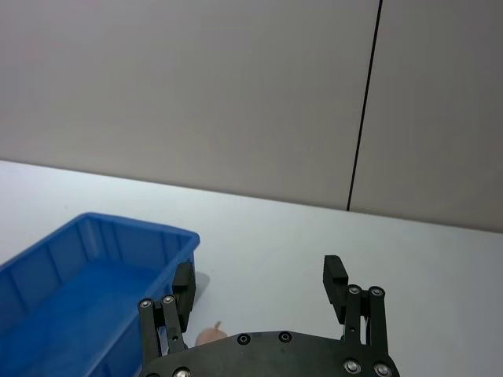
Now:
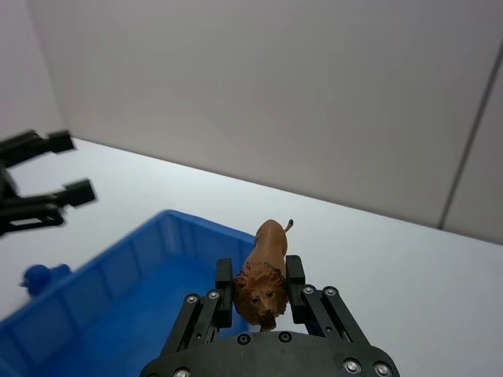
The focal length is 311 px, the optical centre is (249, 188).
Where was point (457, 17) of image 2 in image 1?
[334, 28]
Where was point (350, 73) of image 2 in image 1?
[255, 77]
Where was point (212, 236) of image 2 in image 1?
[134, 233]
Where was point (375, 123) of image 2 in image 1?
[282, 121]
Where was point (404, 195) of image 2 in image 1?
[314, 184]
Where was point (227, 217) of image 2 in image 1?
[153, 220]
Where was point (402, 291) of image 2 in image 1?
[315, 264]
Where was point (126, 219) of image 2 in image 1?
[42, 232]
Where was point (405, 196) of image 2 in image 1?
[315, 184]
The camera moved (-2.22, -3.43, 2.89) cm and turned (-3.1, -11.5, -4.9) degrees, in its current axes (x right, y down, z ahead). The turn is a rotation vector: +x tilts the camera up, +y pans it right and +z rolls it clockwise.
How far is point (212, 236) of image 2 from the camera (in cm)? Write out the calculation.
Match in image 1: (134, 233)
Lens distortion: small
With the camera's turn undone = (134, 233) rotated by (3.1, 11.5, 4.9) degrees = (199, 207)
Disparity in y = 207 - 236 = -29 px
Pixels from centre = 207 - 188 = 19 px
Depth = (focal length · move down - pixels from centre · move ahead) / disparity = (311 · (-3.43) - 19 · 2.89) / (-29) = (-1066.73 - 54.91) / (-29) = -1121.64 / (-29) = 38.7 cm
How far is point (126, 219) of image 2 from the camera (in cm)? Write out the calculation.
Match in image 1: (42, 232)
Lens distortion: small
With the camera's turn undone = (42, 232) rotated by (3.1, 11.5, 4.9) degrees = (121, 198)
Disparity in y = 198 - 219 = -21 px
Pixels from centre = 198 - 188 = 10 px
Depth = (focal length · move down - pixels from centre · move ahead) / disparity = (311 · (-3.43) - 10 · 2.89) / (-21) = (-1066.73 - 28.9) / (-21) = -1095.63 / (-21) = 52.2 cm
